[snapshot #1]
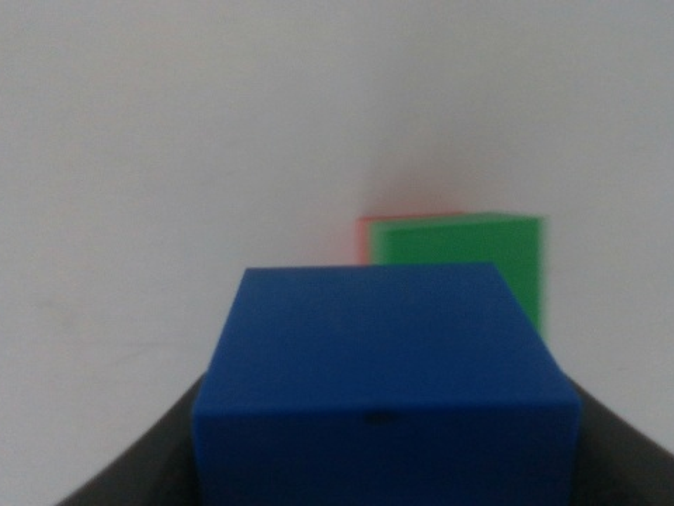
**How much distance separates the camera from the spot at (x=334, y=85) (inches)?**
roughly 11.2 inches

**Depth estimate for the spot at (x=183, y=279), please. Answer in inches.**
roughly 11.4 inches

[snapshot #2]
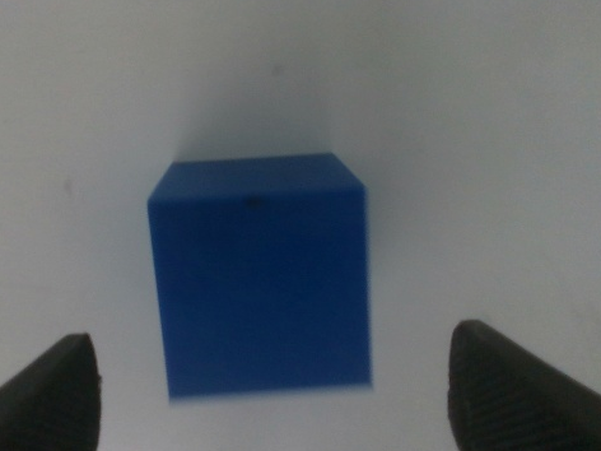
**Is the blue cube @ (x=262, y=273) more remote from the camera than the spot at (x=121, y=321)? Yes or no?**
no

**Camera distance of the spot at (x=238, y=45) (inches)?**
roughly 6.6 inches

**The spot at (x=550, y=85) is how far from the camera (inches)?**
roughly 7.1 inches

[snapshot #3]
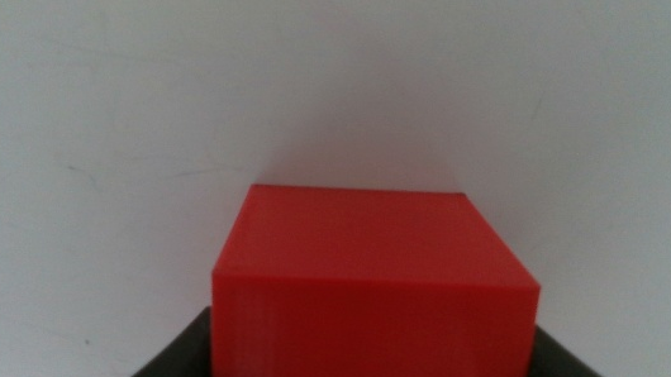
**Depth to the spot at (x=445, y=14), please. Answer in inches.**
roughly 4.9 inches

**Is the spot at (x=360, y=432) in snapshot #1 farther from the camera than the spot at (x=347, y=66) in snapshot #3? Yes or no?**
no

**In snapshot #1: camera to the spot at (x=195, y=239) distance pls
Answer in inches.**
roughly 11.4 inches

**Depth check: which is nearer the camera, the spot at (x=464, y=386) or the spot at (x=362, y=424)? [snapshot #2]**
the spot at (x=464, y=386)

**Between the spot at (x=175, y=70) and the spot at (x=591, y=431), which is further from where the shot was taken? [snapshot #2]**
the spot at (x=175, y=70)

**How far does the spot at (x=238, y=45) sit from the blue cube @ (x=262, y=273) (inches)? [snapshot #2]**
roughly 2.9 inches

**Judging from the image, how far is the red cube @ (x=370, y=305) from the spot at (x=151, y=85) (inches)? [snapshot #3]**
roughly 2.8 inches

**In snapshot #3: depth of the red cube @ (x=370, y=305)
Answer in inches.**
roughly 3.3 inches

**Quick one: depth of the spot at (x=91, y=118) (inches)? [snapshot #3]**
roughly 4.9 inches

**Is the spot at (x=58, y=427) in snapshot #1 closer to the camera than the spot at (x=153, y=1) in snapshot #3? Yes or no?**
no

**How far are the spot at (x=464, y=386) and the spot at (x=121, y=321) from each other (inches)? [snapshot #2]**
roughly 4.6 inches

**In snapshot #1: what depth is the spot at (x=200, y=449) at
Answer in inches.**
roughly 3.7 inches

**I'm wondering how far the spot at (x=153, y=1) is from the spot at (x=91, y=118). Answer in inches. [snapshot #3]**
roughly 1.1 inches

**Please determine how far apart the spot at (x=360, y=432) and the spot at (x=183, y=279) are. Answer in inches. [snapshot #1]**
roughly 8.1 inches

